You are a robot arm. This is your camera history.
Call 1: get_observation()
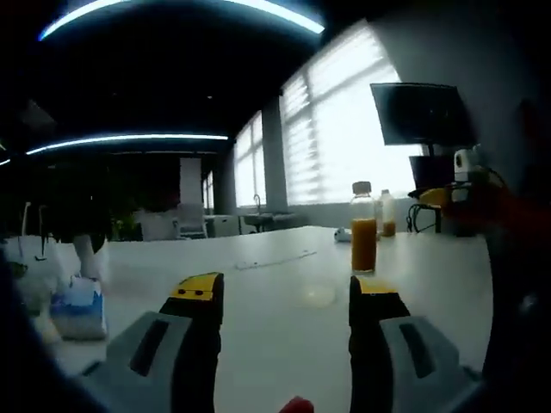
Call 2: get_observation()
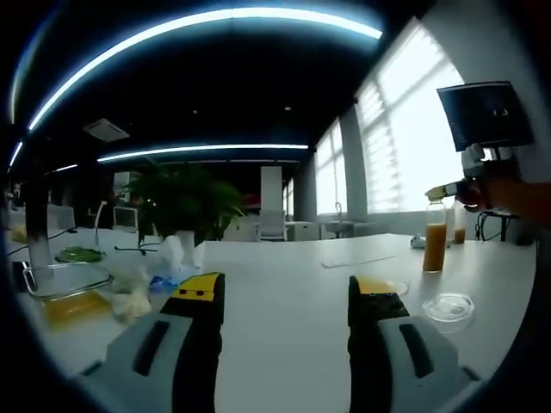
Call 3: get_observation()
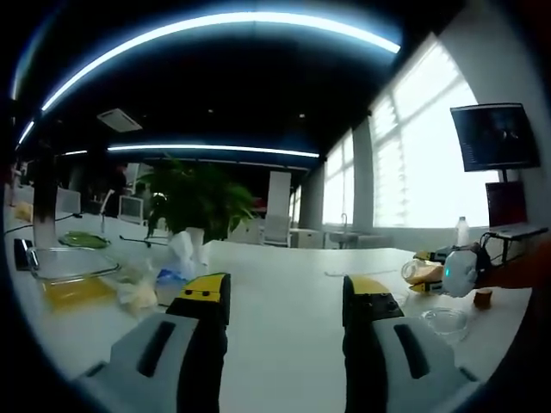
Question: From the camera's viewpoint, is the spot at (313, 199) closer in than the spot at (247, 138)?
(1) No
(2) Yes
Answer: 1

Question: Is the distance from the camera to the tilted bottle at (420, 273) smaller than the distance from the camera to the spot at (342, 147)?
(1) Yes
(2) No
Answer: 1

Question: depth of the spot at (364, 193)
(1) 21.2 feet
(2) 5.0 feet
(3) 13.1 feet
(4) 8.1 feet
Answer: 4

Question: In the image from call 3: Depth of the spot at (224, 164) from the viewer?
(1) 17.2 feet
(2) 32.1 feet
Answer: 1

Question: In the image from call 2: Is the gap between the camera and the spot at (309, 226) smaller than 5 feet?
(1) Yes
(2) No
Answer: 2

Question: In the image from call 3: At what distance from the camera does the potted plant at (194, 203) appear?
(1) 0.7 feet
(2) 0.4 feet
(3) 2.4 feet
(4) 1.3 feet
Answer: 4

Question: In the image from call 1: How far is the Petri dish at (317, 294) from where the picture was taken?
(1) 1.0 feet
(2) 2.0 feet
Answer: 1

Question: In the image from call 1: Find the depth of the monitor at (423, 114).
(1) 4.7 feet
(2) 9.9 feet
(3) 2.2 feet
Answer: 3

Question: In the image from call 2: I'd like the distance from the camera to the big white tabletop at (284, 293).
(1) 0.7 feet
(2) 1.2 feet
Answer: 2

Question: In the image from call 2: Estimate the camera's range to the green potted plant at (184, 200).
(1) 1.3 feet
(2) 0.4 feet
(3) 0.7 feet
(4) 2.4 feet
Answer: 1

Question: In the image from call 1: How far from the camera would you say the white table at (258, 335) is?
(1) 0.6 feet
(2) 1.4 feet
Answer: 1

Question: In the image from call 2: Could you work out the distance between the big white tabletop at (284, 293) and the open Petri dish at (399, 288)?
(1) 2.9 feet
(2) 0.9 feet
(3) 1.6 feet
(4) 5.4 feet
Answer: 2

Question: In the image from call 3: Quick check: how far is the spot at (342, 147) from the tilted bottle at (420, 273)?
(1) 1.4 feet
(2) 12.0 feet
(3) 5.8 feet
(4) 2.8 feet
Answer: 2

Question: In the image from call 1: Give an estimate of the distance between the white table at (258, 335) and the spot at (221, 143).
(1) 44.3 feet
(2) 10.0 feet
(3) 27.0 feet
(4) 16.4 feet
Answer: 4

